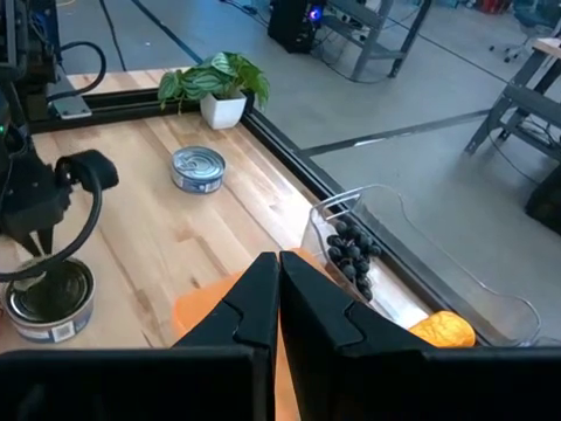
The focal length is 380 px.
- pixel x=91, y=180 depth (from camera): 0.37 m
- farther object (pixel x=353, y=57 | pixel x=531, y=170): Pixel x=353, y=57
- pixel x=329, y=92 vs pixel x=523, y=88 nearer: Pixel x=523, y=88
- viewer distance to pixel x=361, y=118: 2.94 m
